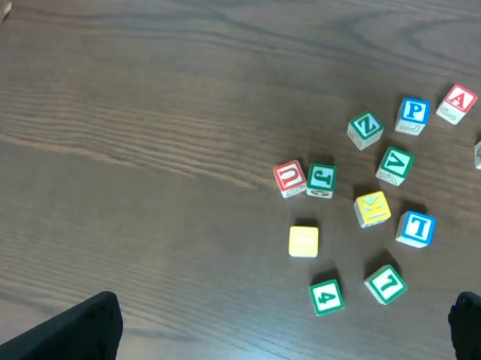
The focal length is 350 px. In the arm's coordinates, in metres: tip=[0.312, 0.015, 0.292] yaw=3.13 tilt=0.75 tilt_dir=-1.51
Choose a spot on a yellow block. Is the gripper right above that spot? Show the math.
Yellow block: at (304, 234)
Where the gripper would land: (298, 299)
Gap right in the picture ≈ 0.008 m
Gap up in the picture ≈ 0.067 m
Picture right, in the arm's axes = (cos(yaw), sin(yaw)) = (cos(3.13), sin(3.13)) = (-1.000, 0.012)
Picture up, in the arm's axes = (-sin(yaw), cos(yaw)) = (-0.012, -1.000)
Move = gap right * picture right + gap up * picture up = 0.008 * (-1.000, 0.012) + 0.067 * (-0.012, -1.000) = (-0.009, -0.067) m
Goal = tip + move = (0.312, 0.015) + (-0.009, -0.067) = (0.303, -0.052) m
Distance to move = sqrt((-0.009)^2 + (-0.067)^2) = 0.068 m
Lined up (within 0.02 m)? 0.068 >= 0.02, so no
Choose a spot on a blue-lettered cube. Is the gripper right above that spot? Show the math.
Blue-lettered cube: at (414, 107)
Where the gripper would land: (298, 299)
Gap right in the picture ≈ 0.139 m
Gap up in the picture ≈ 0.214 m
Picture right, in the arm's axes = (cos(yaw), sin(yaw)) = (cos(3.13), sin(3.13)) = (-1.000, 0.012)
Picture up, in the arm's axes = (-sin(yaw), cos(yaw)) = (-0.012, -1.000)
Move = gap right * picture right + gap up * picture up = 0.139 * (-1.000, 0.012) + 0.214 * (-0.012, -1.000) = (-0.142, -0.212) m
Goal = tip + move = (0.312, 0.015) + (-0.142, -0.212) = (0.170, -0.197) m
Distance to move = sqrt((-0.142)^2 + (-0.212)^2) = 0.255 m
Lined up (within 0.02 m)? 0.255 >= 0.02, so no
